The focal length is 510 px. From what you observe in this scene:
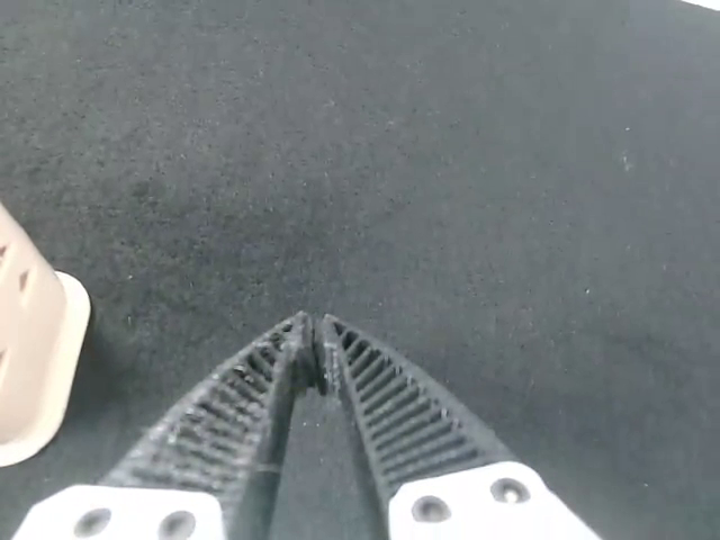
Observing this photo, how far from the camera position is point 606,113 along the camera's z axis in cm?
28.5

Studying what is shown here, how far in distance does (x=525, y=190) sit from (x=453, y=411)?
0.603 ft

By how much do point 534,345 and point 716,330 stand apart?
8.8 cm

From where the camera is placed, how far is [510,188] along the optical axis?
0.835 feet

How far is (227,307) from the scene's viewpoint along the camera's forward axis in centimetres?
21.1

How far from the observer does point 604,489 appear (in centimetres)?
19.6

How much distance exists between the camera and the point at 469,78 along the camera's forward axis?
285 millimetres

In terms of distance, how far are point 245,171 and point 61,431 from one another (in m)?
0.130

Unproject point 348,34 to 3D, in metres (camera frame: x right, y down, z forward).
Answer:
(-0.003, -0.129, 0.290)

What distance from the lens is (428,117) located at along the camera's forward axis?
0.882 feet

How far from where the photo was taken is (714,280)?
0.801 feet

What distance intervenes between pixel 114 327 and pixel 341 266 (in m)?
0.095

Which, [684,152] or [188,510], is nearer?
[188,510]

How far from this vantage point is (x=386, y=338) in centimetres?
21.3

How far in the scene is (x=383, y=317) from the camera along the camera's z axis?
216 mm

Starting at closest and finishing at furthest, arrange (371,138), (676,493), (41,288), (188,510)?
(188,510), (41,288), (676,493), (371,138)

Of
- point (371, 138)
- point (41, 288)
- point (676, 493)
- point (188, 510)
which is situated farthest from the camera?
point (371, 138)

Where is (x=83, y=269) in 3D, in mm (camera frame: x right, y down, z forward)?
(-111, 3, 212)

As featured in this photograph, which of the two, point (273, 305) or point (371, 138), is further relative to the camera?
point (371, 138)

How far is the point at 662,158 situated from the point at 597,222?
0.206ft

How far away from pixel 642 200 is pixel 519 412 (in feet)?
0.437

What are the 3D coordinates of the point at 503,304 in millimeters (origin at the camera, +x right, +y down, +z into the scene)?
(66, 18, 226)
